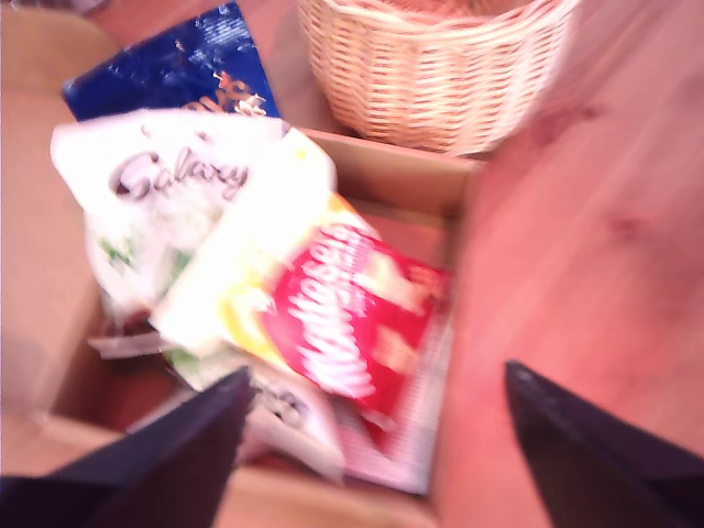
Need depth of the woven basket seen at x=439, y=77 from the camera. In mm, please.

295 millimetres.

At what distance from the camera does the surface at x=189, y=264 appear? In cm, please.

25.9 centimetres.

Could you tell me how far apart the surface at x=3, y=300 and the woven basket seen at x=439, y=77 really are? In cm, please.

28.0 centimetres.

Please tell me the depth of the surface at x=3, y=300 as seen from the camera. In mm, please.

281 millimetres.

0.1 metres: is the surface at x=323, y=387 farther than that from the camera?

Yep.

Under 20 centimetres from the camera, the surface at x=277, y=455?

Nope.

